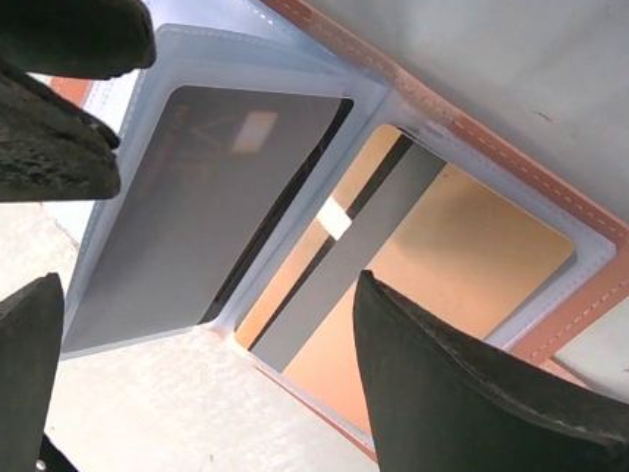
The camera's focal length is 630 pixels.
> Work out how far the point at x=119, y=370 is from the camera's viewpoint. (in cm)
It's 22.9 cm away.
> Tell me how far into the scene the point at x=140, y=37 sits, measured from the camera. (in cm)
About 9.3 cm from the camera.
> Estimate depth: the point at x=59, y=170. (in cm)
Estimated at 8.2 cm.
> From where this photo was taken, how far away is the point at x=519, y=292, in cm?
About 16.6 cm from the camera.
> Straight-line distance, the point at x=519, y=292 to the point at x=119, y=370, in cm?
Looks like 14.2 cm.
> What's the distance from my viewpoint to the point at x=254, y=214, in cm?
16.1 cm from the camera.
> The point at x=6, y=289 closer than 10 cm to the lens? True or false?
false
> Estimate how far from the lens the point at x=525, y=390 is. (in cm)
Close to 8.9 cm.
